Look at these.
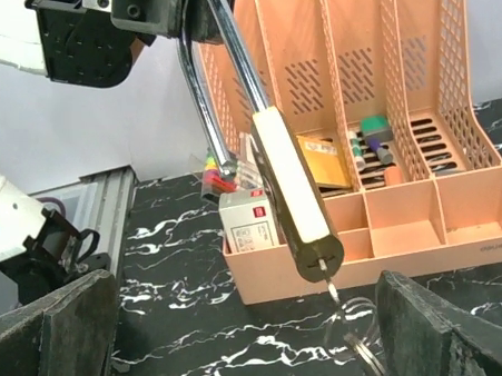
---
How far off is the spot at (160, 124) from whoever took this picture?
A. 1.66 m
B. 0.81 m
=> B
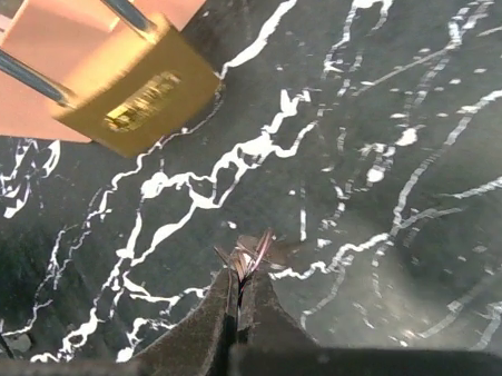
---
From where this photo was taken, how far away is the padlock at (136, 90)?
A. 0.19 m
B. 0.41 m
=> A
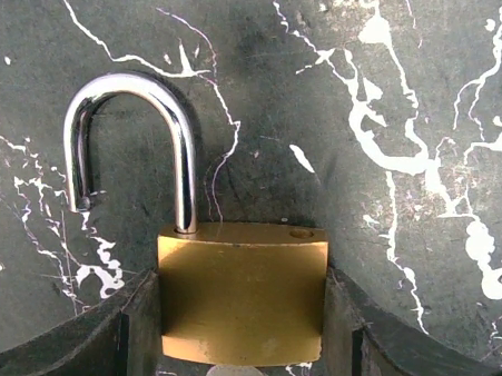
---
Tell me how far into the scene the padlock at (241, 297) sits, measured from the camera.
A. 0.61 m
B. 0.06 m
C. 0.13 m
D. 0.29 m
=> C
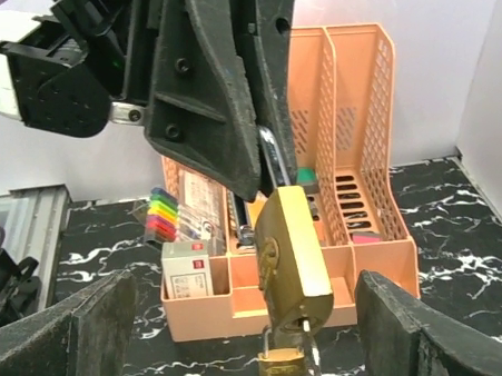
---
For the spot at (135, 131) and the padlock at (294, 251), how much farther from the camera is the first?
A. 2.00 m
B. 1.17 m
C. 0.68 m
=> C
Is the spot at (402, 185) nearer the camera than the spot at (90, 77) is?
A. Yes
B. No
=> B
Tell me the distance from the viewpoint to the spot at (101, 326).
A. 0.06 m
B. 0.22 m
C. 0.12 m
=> C
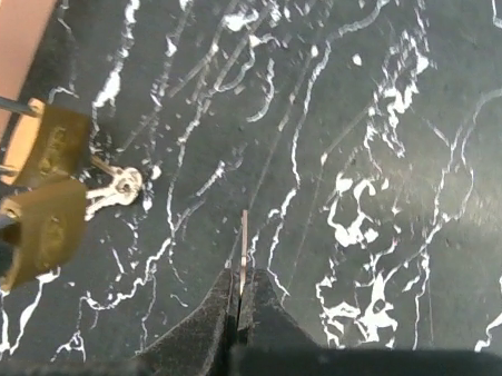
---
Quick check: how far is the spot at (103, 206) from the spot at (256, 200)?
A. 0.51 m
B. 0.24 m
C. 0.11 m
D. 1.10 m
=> C
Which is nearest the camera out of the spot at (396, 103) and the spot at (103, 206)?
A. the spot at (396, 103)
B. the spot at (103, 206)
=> A
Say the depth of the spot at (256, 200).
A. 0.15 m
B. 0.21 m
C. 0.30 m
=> C
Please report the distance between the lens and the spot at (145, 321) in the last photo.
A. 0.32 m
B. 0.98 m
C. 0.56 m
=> A
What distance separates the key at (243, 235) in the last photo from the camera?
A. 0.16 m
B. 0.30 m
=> B
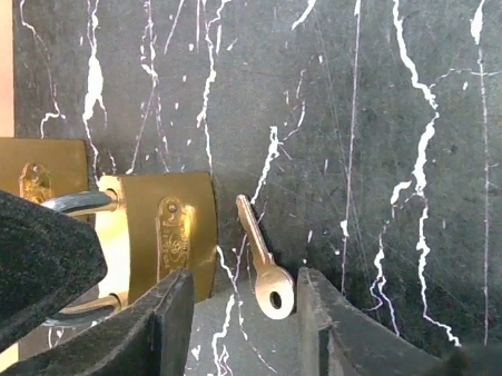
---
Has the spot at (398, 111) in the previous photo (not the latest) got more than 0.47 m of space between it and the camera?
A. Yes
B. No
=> B
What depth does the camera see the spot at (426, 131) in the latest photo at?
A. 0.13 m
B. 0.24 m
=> A
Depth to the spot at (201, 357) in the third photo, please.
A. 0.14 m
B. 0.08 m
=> A
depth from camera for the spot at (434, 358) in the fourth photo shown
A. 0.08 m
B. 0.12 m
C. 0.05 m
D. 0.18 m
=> A
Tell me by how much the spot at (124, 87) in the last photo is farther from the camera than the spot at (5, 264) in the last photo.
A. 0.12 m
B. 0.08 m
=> A
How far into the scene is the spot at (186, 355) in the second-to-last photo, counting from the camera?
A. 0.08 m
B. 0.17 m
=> A
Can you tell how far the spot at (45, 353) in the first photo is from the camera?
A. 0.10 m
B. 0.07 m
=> A
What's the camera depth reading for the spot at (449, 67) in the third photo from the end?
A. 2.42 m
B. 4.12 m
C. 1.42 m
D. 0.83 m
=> D
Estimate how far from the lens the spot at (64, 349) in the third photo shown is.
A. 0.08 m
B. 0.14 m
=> A
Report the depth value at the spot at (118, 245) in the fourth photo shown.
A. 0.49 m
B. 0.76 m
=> B
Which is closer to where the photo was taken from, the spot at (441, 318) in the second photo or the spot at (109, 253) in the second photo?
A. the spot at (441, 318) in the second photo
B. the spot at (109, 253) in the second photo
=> A
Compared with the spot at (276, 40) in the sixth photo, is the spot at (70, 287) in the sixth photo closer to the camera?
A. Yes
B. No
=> A
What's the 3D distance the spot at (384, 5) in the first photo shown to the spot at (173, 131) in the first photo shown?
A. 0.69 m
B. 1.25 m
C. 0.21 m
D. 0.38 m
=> D
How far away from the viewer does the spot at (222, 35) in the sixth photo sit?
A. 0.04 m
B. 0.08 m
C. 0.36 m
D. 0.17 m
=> D
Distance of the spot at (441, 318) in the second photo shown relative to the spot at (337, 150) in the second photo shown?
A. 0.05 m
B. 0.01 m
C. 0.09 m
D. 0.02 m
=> C
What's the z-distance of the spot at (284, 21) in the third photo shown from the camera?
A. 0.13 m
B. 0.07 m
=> A
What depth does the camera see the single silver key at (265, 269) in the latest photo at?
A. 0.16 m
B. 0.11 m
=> A
